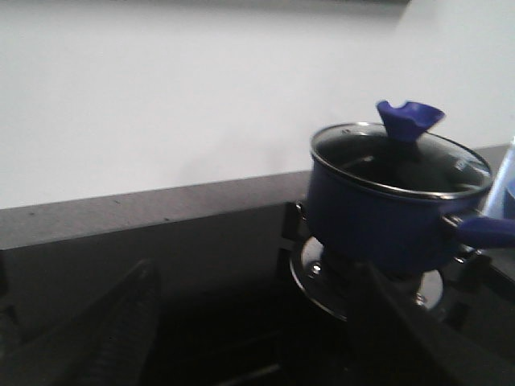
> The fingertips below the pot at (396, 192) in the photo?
Yes.
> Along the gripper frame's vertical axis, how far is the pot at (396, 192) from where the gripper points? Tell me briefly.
You'd move 5.2 cm down.
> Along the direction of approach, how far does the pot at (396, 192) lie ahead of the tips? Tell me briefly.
That'd be 19.6 cm.
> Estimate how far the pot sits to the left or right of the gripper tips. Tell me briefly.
For the pot: 11.4 cm right.
